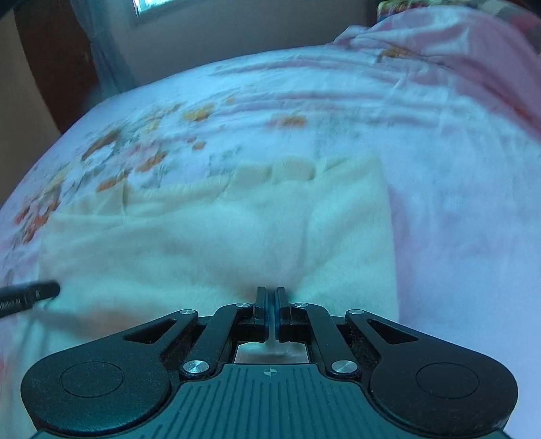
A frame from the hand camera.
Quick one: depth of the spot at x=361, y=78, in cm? 40.8 cm
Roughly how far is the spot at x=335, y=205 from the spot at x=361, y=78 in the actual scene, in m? 0.383 m
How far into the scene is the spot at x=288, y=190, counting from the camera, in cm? 22.0 cm
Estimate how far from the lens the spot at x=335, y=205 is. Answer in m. 0.187 m
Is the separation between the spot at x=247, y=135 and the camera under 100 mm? No
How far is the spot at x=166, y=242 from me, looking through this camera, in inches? 8.0 in
